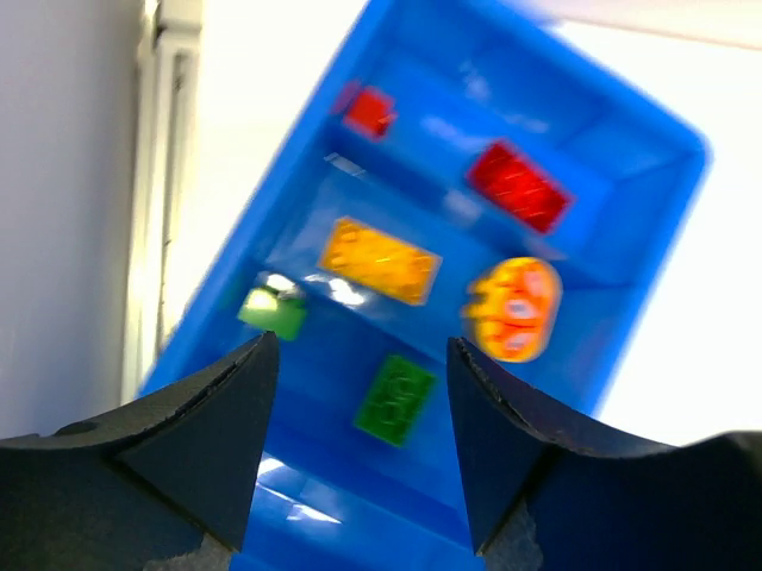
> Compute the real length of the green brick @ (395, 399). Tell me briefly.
Probably 0.049m.
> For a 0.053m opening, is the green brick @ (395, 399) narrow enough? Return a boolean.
true
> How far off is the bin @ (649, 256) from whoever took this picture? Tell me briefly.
0.243m or so.
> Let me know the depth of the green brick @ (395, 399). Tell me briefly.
Somewhere near 0.276m.
